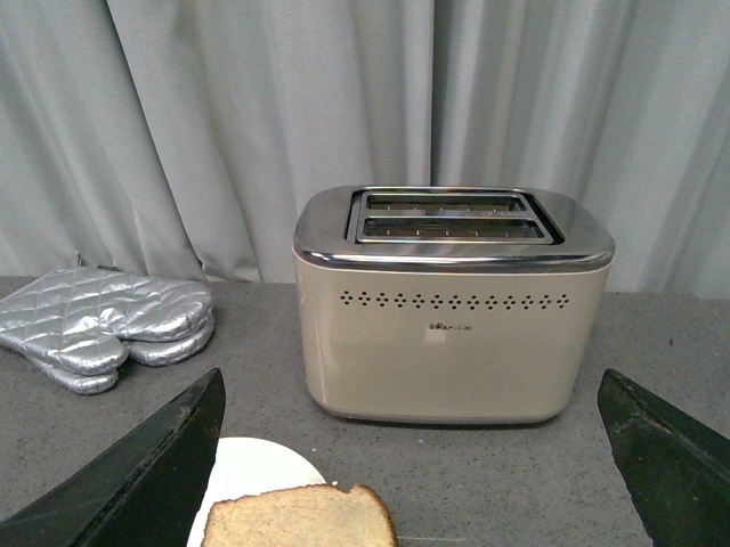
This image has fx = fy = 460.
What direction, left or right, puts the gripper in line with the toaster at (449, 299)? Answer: right
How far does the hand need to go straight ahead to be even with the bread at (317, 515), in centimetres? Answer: about 11 cm
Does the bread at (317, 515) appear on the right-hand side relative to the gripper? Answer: no
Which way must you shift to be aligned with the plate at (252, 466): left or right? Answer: left
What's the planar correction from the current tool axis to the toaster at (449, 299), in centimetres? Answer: right: 5 cm; down: 11 cm
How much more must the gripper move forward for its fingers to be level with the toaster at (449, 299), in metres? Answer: about 0.21 m
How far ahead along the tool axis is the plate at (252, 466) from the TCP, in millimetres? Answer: about 166 mm
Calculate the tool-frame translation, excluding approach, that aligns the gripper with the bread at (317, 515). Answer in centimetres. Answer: left: 4 cm; down: 23 cm
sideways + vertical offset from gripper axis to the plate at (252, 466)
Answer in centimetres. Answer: left: 10 cm; down: 25 cm
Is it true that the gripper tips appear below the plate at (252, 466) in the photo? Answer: no
